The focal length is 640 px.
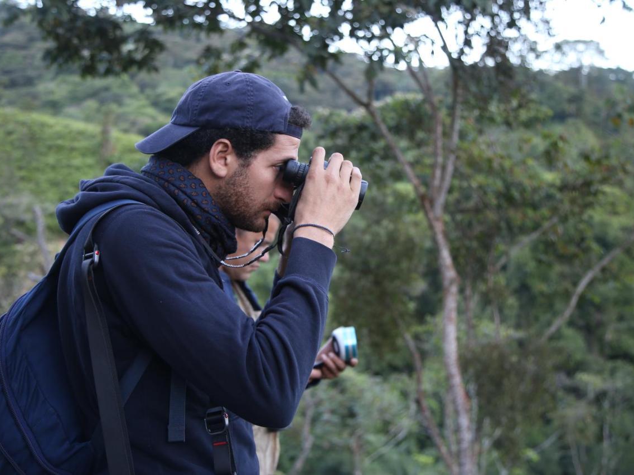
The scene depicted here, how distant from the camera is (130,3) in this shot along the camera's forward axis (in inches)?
187

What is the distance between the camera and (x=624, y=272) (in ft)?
27.3

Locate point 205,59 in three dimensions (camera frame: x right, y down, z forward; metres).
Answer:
(-1.07, -1.71, 6.11)

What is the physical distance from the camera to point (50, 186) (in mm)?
26286

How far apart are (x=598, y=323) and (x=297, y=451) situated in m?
12.1

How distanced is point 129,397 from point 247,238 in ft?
4.09

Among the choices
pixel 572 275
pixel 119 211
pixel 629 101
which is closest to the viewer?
pixel 119 211

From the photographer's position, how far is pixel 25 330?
3.50 ft

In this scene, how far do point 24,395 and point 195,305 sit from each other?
1.05 ft

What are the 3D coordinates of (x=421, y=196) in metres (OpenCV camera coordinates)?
(0.97, -0.38, 5.95)

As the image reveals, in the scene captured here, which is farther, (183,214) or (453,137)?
(453,137)

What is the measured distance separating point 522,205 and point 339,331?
543 cm

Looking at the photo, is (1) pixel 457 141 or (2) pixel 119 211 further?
(1) pixel 457 141

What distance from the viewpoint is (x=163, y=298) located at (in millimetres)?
941

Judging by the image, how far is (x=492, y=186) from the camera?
6.84 m

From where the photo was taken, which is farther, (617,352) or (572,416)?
(617,352)

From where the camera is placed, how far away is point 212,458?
1.03m

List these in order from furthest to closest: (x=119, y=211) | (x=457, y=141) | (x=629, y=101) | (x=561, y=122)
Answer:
(x=561, y=122) > (x=457, y=141) > (x=629, y=101) > (x=119, y=211)

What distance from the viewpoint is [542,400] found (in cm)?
844

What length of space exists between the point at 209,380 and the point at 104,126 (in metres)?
28.2

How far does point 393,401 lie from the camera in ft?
47.0

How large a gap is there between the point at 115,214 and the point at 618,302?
2317cm

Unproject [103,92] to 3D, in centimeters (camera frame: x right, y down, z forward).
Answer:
(-1242, -846, 3725)
